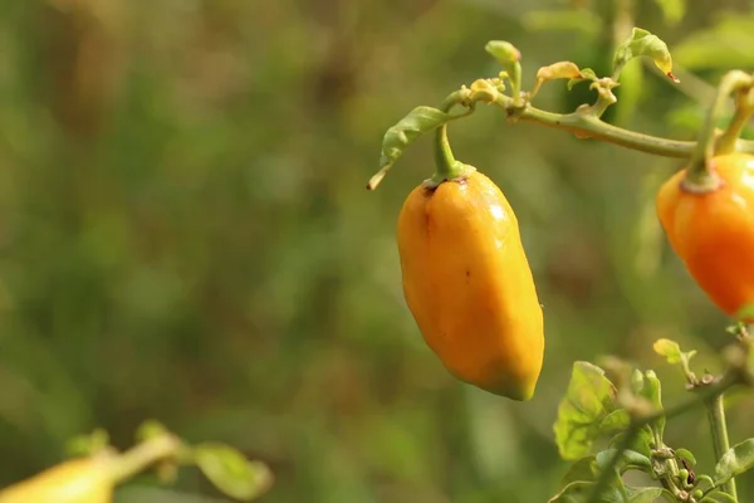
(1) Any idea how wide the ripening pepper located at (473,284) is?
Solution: 0.028 meters
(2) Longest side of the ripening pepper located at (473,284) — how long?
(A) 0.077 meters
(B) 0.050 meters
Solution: (B) 0.050 meters
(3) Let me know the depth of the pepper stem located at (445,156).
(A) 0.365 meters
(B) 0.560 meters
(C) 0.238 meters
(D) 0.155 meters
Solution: (A) 0.365 meters
